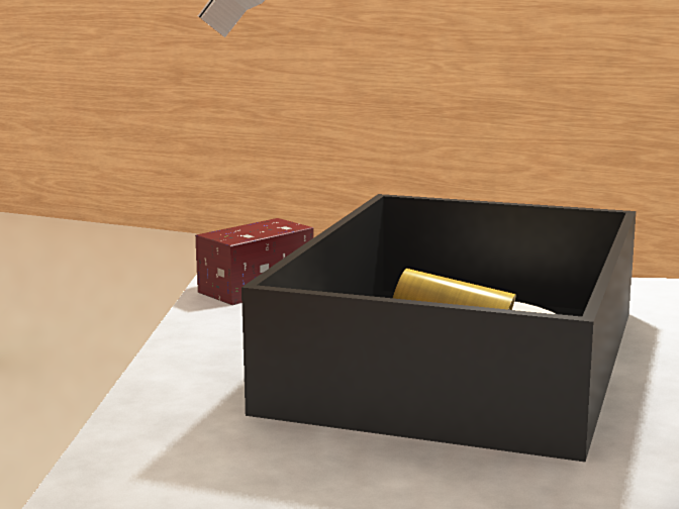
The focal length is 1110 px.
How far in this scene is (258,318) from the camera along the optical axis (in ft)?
3.163

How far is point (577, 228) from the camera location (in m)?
1.248

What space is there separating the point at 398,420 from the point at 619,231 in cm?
35.1

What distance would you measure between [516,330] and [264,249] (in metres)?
0.491

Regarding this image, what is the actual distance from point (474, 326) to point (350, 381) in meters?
0.123

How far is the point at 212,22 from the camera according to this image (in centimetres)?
72.2

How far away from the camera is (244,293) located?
0.962m

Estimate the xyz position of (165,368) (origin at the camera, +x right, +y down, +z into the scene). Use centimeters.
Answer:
(-17.4, 11.3, 110.9)

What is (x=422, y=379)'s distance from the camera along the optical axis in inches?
36.51

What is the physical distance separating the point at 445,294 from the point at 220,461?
0.857ft

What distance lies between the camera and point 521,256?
50.27 inches

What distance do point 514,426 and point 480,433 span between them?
0.030 meters

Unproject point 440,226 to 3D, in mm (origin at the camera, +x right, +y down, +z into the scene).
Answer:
(118, -33, 1300)

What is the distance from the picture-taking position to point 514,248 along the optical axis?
4.191 ft

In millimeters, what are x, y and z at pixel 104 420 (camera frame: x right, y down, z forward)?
(-208, 147, 986)

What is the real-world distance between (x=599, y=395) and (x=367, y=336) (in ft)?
0.710

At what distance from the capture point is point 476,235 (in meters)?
1.289

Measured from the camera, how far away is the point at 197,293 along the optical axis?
1.349 m
